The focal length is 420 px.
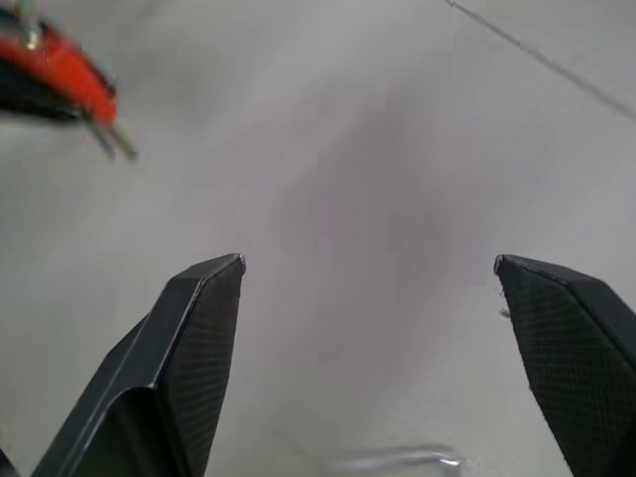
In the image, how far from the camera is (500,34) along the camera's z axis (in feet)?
0.872

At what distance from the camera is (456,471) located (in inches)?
7.00

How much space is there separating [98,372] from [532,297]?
0.262ft

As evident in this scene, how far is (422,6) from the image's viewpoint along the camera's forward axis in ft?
0.896

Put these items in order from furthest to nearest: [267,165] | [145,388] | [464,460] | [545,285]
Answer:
[267,165], [464,460], [545,285], [145,388]

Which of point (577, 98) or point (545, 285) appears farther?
point (577, 98)

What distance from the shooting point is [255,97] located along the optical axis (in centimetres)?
26.1

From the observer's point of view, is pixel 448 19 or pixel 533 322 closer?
pixel 533 322

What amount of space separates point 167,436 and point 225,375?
0.023 m

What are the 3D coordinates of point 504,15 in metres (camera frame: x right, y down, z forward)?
(0.122, -0.145, 0.269)

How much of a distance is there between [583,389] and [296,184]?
194 millimetres

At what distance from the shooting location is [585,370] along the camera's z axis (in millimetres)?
68

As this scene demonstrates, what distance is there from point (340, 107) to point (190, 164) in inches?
3.87

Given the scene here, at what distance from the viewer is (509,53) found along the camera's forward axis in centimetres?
26.2

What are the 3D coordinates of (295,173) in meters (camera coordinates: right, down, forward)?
(-0.013, -0.039, 0.247)

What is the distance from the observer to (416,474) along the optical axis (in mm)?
183

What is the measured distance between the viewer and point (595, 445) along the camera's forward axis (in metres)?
0.066

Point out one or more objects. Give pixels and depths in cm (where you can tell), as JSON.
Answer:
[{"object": "key", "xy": [392, 461], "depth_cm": 18.5}, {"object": "holder", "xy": [60, 74]}]
